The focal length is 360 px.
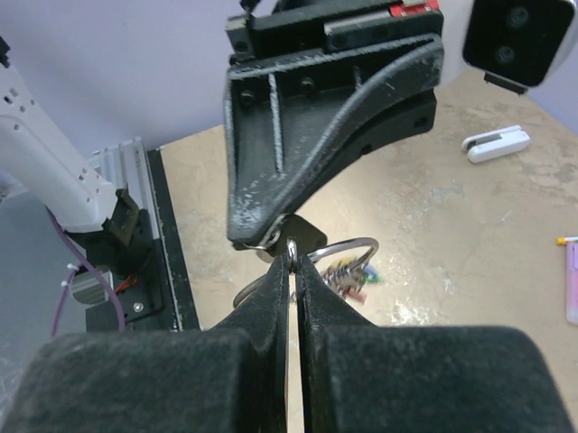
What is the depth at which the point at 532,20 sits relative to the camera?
149 millimetres

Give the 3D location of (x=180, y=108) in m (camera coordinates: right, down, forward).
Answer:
(-0.234, -0.230, 0.720)

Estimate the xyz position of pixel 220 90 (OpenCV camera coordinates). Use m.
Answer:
(-0.152, -0.268, 0.726)

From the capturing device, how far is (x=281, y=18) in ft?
0.537

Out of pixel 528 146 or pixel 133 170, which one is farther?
pixel 133 170

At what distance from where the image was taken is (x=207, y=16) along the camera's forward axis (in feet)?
1.982

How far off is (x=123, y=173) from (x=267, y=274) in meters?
0.672

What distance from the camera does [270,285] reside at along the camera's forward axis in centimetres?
10.3

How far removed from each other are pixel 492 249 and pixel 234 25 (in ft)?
1.619

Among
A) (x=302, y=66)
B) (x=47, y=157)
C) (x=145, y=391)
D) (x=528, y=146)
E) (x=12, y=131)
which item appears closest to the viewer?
(x=145, y=391)

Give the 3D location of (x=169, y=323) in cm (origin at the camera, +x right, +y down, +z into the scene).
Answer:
(-18.2, 14.8, 51.1)

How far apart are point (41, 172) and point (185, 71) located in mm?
391

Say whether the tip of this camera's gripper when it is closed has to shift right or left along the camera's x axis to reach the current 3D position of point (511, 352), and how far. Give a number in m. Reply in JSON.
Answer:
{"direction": "right", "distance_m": 0.021}

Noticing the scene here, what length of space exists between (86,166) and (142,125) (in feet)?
1.141

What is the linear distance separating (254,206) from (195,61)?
0.610 metres

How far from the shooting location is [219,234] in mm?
589

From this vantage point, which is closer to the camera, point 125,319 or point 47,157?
point 47,157

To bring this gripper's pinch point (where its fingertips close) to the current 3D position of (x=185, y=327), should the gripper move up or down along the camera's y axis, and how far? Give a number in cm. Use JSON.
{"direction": "down", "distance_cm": 13.7}

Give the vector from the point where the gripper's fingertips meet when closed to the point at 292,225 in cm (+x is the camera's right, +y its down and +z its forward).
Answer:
(0.0, -1.4, 0.6)

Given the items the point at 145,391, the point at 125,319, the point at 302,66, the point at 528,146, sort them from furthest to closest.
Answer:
the point at 528,146 → the point at 125,319 → the point at 302,66 → the point at 145,391

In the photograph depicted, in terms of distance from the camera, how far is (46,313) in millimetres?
539

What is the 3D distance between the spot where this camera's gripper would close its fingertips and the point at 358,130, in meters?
0.071

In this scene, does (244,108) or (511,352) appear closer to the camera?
(511,352)

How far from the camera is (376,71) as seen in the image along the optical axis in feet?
0.535

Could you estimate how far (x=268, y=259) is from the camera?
0.161 meters

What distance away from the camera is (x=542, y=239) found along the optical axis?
1.684 feet

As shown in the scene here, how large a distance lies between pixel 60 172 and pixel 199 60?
388 millimetres
